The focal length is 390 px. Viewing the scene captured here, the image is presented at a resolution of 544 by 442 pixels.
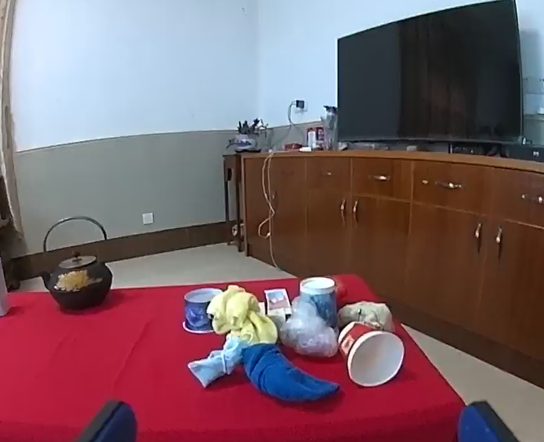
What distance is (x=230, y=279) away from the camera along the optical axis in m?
2.365

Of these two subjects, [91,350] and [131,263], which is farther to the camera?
[131,263]

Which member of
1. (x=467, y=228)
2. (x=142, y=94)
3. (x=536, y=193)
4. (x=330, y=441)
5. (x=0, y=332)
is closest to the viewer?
(x=330, y=441)

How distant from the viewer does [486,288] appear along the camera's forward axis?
1219 millimetres

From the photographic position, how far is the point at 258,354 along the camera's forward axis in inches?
17.35

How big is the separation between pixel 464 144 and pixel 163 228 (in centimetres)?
232.9

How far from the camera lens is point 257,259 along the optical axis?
275.5 cm

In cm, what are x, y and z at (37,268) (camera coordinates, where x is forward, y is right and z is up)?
(254.5, -181.1, -27.9)

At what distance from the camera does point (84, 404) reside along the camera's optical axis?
401mm

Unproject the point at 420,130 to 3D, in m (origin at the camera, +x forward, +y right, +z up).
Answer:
(1.755, 0.714, 0.470)

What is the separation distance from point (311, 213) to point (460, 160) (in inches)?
38.59

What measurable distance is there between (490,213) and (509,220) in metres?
0.083

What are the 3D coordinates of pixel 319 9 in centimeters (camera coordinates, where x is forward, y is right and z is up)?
(255.5, 32.5, 161.2)

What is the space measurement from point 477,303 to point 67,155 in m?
2.813

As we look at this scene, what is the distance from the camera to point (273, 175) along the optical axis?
7.947 ft

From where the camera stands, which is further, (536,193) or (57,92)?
(57,92)

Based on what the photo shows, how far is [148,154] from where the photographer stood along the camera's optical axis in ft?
9.605

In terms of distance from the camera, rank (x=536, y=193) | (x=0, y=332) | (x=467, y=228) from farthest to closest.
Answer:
(x=467, y=228)
(x=536, y=193)
(x=0, y=332)

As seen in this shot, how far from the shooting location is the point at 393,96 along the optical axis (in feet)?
6.160

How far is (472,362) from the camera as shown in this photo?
1.225m

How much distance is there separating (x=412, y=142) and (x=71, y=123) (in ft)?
7.873

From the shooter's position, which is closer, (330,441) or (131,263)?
(330,441)

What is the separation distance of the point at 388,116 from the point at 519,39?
2.738 ft
